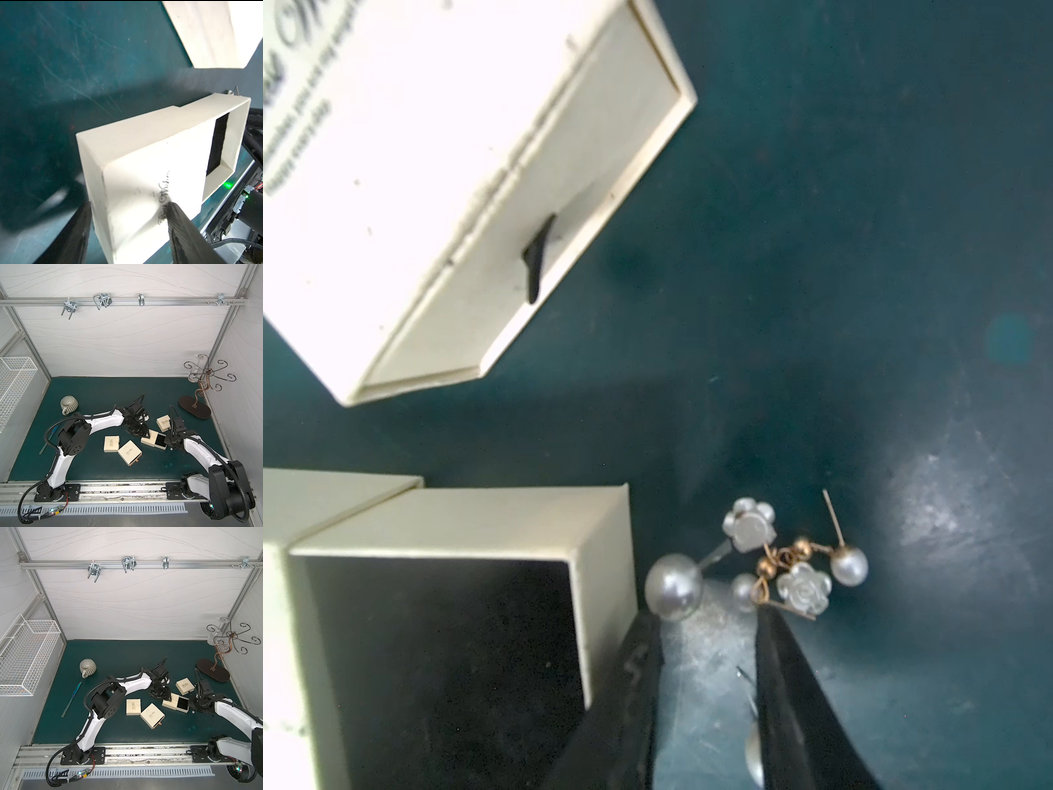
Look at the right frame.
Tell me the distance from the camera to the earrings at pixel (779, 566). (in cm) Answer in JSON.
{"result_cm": 10.4}

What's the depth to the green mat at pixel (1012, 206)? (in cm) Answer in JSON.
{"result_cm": 8.3}

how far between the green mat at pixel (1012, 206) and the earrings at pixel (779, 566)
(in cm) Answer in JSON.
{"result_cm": 8.7}

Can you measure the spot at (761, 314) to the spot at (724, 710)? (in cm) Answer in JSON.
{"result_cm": 9.5}

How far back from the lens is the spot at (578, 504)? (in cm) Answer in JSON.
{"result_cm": 10.2}

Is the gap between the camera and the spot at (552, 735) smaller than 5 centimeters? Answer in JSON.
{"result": false}

